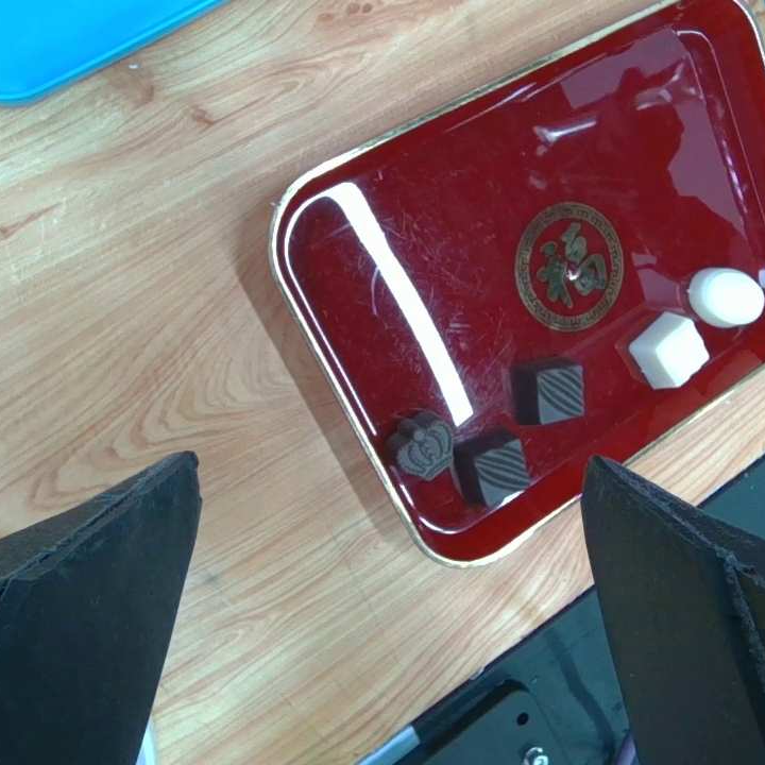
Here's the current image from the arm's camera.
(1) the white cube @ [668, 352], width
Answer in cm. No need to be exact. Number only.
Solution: 3
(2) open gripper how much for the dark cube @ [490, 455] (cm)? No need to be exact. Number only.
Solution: 3
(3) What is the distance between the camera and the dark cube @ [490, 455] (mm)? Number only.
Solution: 279
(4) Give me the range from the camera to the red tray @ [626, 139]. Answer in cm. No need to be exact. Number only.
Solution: 30
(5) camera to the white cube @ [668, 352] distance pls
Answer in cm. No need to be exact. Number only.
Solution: 30
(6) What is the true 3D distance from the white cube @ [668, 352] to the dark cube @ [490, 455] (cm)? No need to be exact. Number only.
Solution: 10
